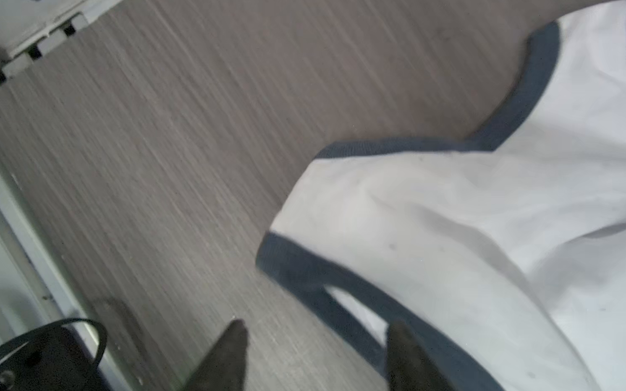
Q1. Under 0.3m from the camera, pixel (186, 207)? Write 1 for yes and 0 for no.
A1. 1

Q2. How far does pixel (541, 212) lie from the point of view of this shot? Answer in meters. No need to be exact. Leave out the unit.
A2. 0.19

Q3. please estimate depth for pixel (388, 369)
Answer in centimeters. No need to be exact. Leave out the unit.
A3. 9

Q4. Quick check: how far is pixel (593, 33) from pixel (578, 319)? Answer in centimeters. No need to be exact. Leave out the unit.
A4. 18

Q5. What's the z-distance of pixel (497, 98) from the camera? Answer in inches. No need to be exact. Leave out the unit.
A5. 8

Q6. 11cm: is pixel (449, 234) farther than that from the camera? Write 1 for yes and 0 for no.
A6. 1

